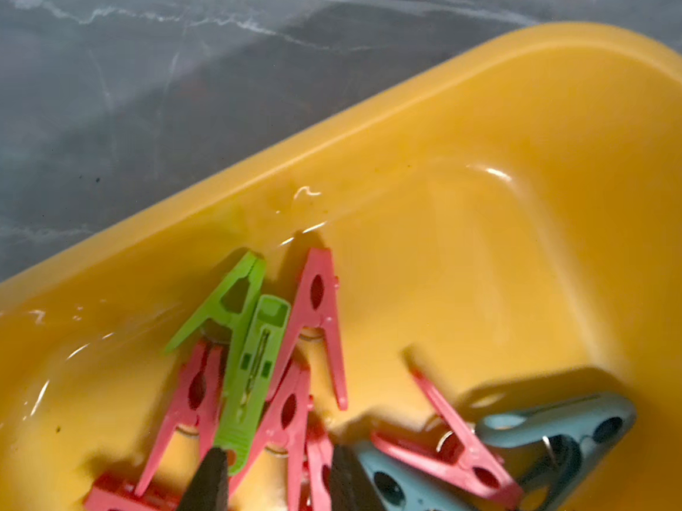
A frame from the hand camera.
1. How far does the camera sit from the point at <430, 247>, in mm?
I'd say 163 mm.
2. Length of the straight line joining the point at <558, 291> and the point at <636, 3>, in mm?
I'd say 123 mm.
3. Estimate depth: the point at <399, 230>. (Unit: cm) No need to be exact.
16 cm or so.
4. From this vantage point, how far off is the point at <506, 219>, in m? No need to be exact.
I'd say 0.17 m.
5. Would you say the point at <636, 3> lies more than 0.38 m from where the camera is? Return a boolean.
False
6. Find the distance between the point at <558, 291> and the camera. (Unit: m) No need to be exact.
Close to 0.17 m.
